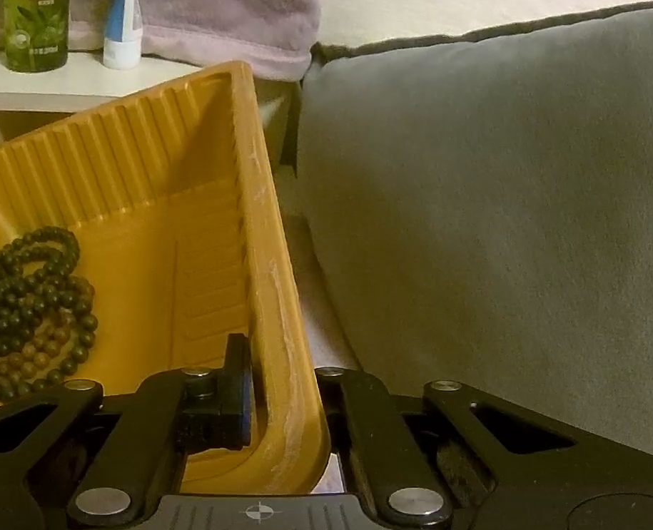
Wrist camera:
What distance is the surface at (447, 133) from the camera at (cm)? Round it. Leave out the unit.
25
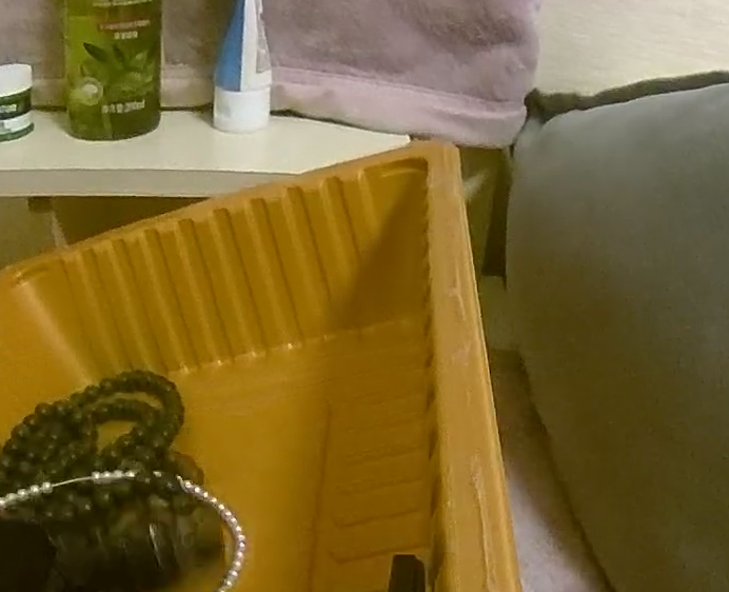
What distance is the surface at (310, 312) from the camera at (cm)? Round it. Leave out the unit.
31
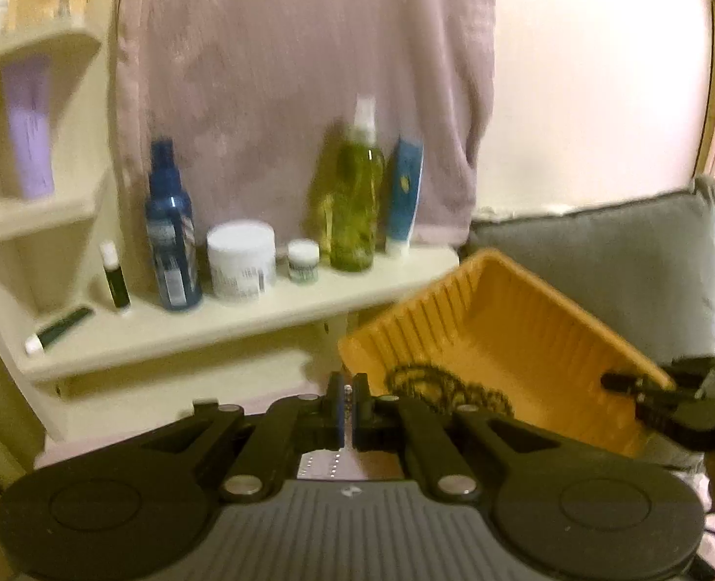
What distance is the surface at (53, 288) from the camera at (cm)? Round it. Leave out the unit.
27
